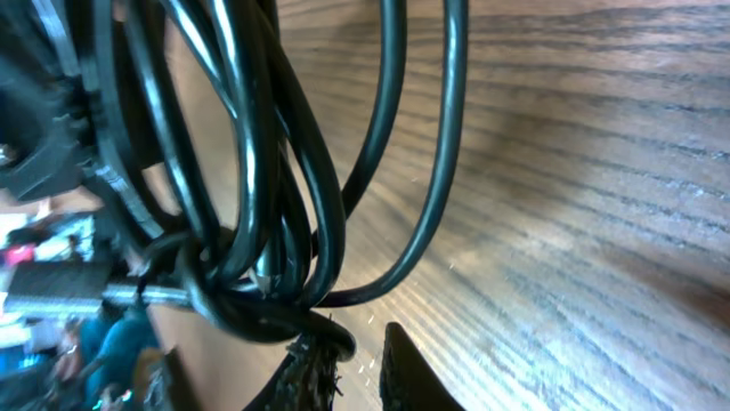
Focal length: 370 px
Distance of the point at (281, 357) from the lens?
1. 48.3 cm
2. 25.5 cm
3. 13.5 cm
2.
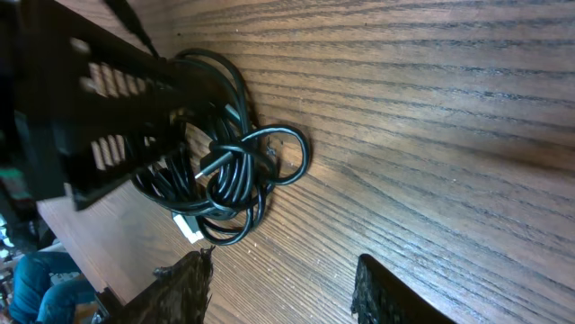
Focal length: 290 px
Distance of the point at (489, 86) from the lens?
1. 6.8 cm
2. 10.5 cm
2.
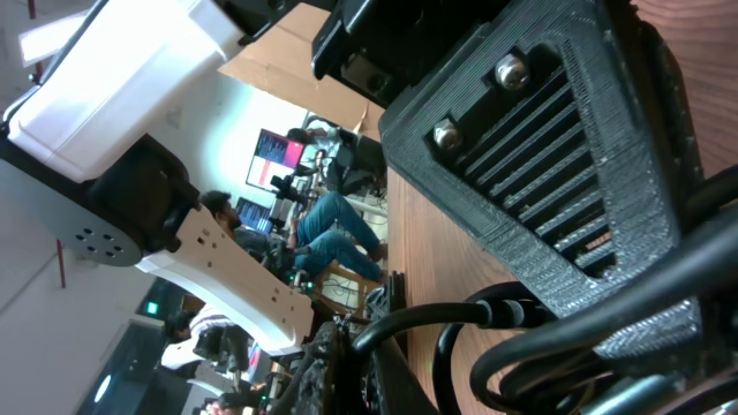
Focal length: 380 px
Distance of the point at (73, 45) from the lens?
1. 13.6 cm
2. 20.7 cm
2.
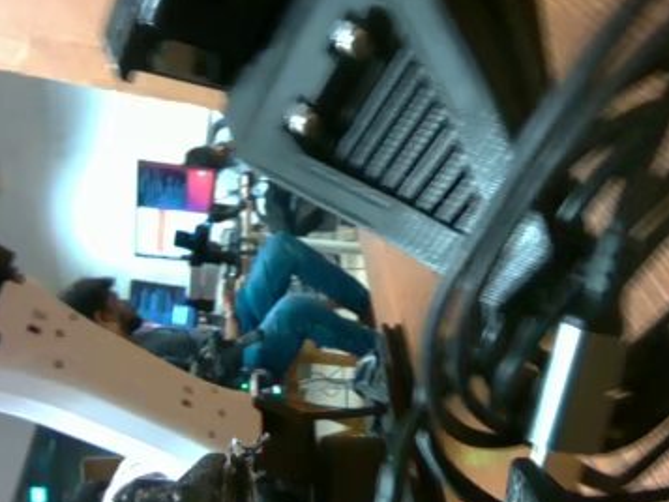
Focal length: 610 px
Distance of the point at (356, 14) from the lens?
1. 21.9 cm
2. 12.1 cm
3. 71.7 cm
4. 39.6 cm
2.
